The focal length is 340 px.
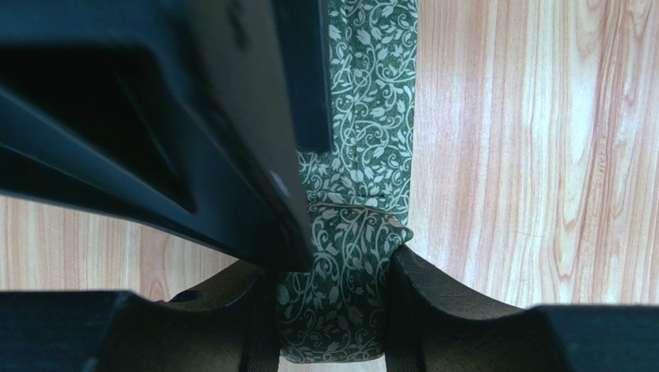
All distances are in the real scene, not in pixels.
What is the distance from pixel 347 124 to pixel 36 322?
0.126 meters

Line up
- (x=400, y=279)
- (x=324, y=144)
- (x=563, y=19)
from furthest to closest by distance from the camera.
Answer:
(x=563, y=19) > (x=324, y=144) > (x=400, y=279)

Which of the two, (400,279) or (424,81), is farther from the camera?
(424,81)

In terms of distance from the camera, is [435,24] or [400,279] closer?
[400,279]

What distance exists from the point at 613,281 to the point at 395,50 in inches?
5.77

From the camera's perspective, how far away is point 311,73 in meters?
0.102

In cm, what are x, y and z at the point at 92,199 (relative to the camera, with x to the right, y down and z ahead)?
(-4.2, 0.2, 6.1)

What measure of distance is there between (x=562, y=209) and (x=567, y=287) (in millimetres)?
37

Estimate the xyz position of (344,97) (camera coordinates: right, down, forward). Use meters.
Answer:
(0.007, -0.038, 0.147)

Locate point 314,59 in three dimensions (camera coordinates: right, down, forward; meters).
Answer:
(-0.004, -0.036, 0.099)

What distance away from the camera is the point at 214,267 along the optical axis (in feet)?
0.525

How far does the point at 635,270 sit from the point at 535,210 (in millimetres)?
56

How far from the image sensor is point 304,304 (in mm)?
105

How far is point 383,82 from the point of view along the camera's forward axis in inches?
5.73

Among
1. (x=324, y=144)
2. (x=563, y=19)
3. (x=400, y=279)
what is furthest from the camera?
(x=563, y=19)

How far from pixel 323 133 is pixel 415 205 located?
62mm

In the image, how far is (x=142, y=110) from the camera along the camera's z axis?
5.2 cm

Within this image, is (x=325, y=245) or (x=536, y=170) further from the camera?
(x=536, y=170)

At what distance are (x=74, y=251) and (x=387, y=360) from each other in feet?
0.494

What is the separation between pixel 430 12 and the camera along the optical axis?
148 millimetres

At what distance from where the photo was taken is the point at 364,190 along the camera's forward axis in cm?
15.0

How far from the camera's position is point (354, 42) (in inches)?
5.75

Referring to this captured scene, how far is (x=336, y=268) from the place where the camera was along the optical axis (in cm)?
10.6
